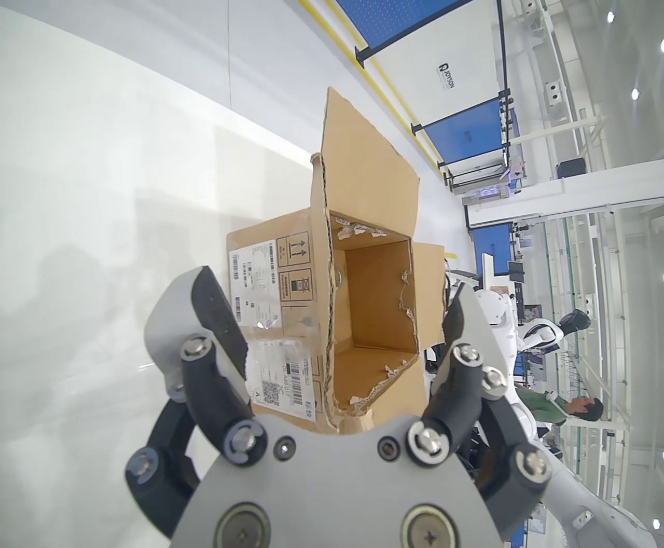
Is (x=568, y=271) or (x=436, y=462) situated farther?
(x=568, y=271)

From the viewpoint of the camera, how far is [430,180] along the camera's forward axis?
3.858 m

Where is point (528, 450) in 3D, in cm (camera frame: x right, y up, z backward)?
(5.2, -4.8, -6.4)

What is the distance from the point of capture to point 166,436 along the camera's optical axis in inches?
2.79

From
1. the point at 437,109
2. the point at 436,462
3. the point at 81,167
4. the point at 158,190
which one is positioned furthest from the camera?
the point at 437,109

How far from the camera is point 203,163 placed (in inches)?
12.79

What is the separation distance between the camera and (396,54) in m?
2.157

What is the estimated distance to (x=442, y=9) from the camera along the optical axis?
1698 mm

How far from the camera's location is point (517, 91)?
4173mm

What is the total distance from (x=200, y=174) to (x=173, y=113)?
0.251 ft

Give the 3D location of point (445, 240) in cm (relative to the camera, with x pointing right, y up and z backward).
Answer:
(183.5, 58.2, -419.5)

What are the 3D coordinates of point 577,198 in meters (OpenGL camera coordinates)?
(4.285, 1.359, -4.171)

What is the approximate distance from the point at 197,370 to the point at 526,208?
20.428 ft

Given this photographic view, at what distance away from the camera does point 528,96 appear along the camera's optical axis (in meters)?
4.175

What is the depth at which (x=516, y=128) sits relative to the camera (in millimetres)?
4500

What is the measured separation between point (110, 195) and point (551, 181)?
6.219 meters

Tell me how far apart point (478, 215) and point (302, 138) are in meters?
5.336

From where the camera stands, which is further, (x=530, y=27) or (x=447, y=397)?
(x=530, y=27)

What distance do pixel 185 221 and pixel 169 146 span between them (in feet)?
0.304

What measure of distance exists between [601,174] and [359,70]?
4667mm

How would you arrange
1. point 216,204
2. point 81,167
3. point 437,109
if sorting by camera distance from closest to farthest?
1. point 81,167
2. point 216,204
3. point 437,109

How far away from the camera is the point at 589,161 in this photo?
4.127 metres

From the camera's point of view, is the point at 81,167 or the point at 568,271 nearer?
the point at 81,167
